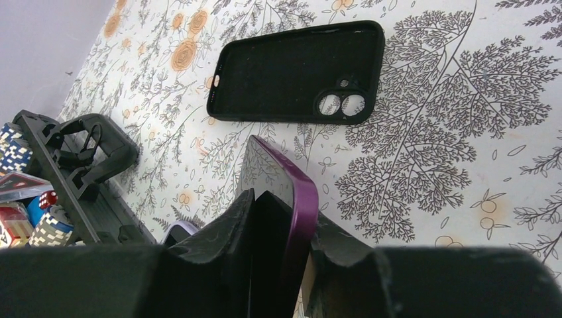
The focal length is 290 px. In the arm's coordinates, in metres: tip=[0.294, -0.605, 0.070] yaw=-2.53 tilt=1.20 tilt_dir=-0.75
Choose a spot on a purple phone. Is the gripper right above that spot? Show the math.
Purple phone: at (285, 191)
Where the gripper would land: (318, 209)
Error right in the image ≈ 0.028 m (measured in the arm's xy plane; from this camera angle, the point appears left of the landing spot)
Error up in the image ≈ -0.006 m (measured in the arm's xy plane; from this camera angle, the point appears above the landing spot)
Image right, in the arm's axes = (cos(yaw), sin(yaw)) = (cos(-2.53), sin(-2.53)) = (-0.819, -0.574)
Image up, in the arm's axes = (-sin(yaw), cos(yaw)) = (0.574, -0.819)
Move = error right × image right + error up × image up = 0.028 × (-0.819, -0.574) + (-0.006) × (0.574, -0.819) = (-0.026, -0.011) m
Goal = tip + move = (0.294, -0.605) + (-0.026, -0.011) = (0.268, -0.616) m
Distance to move = √((-0.026)² + (-0.011)²) = 0.028 m
Lined up (within 0.02 m)? 0.028 ≥ 0.02, so no
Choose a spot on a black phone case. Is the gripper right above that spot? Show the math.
Black phone case: at (281, 69)
Where the gripper would land: (318, 209)
Error right in the image ≈ -0.027 m
Error up in the image ≈ 0.115 m
Image right, in the arm's axes = (cos(yaw), sin(yaw)) = (cos(-2.53), sin(-2.53)) = (-0.819, -0.574)
Image up, in the arm's axes = (-sin(yaw), cos(yaw)) = (0.574, -0.819)
Move = error right × image right + error up × image up = -0.027 × (-0.819, -0.574) + 0.115 × (0.574, -0.819) = (0.088, -0.079) m
Goal = tip + move = (0.294, -0.605) + (0.088, -0.079) = (0.382, -0.684) m
Distance to move = √(0.088² + (-0.079)²) = 0.118 m
Lined up (within 0.02 m)? 0.118 ≥ 0.02, so no
